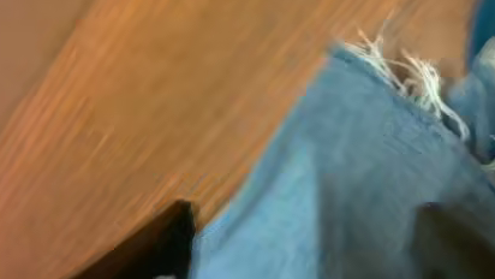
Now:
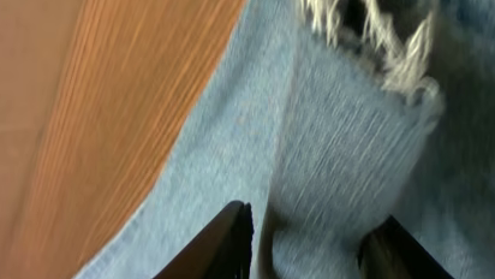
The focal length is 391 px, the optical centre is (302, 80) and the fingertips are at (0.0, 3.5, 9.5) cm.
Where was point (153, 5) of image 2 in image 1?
[134, 110]
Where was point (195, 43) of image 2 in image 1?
[188, 157]
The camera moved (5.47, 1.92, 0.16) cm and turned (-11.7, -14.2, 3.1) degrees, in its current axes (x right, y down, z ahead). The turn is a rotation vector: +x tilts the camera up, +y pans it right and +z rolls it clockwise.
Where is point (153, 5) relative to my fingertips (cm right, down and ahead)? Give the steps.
Same point in image 1: (134, 110)
Lens distortion: small
With the camera's turn undone = (134, 110) rotated by (11.7, 14.2, -3.1) degrees = (239, 36)
Disparity in x = 239 - 153 = 86 px
Pixels from centre = 239 - 302 = -63 px
Depth = (focal length × move right - pixels from centre × move ahead) / disparity = (391 × 5.47 - (-63) × 0.16) / 86 = (2138.77 - (-10.08)) / 86 = 2148.85 / 86 = 25.0 cm
Right of the camera = (x - centre x) × depth / focal length = (153 - 302) × 25.0 / 391 = -9.5 cm
Down from the camera = (y - centre y) × depth / focal length = (5 - 80) × 25.0 / 391 = -4.8 cm
From the fingertips = (right, down, depth) - fingertips = (-9.5, -4.8, 25.0) - (0.0, 3.5, 9.5) = (-9.5, -8.3, 15.5) cm
Between the fingers? no
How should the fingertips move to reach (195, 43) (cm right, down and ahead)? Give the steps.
Same point in image 1: (188, 157)
Lens distortion: small
With the camera's turn undone = (188, 157) rotated by (11.7, 14.2, -3.1) degrees = (291, 78)
Disparity in x = 291 - 195 = 96 px
Pixels from centre = 291 - 302 = -11 px
Depth = (focal length × move right - pixels from centre × move ahead) / disparity = (391 × 5.47 - (-11) × 0.16) / 96 = (2138.77 - (-1.76)) / 96 = 2140.53 / 96 = 22.3 cm
Right of the camera = (x - centre x) × depth / focal length = (195 - 302) × 22.3 / 391 = -6.1 cm
Down from the camera = (y - centre y) × depth / focal length = (43 - 80) × 22.3 / 391 = -2.1 cm
From the fingertips = (right, down, depth) - fingertips = (-6.1, -2.1, 22.3) - (0.0, 3.5, 9.5) = (-6.1, -5.6, 12.8) cm
Between the fingers? no
